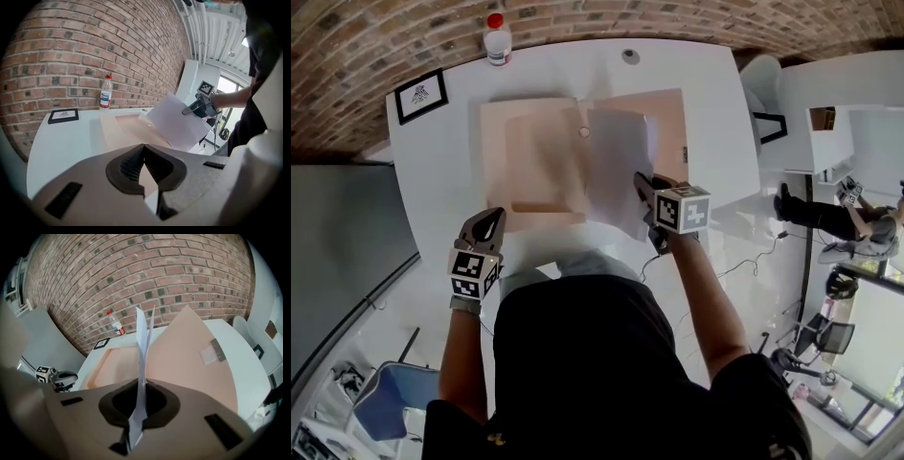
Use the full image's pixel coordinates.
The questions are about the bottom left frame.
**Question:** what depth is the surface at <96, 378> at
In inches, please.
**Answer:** about 11.8 inches

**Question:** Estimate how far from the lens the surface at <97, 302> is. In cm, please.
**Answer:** about 37.7 centimeters

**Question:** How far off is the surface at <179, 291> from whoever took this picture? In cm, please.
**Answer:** about 30.6 centimeters

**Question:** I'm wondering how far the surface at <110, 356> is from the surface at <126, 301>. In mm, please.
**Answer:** about 359 millimeters

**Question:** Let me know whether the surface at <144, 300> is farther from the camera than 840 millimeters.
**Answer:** no

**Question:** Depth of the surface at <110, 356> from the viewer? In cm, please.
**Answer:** about 38.0 centimeters

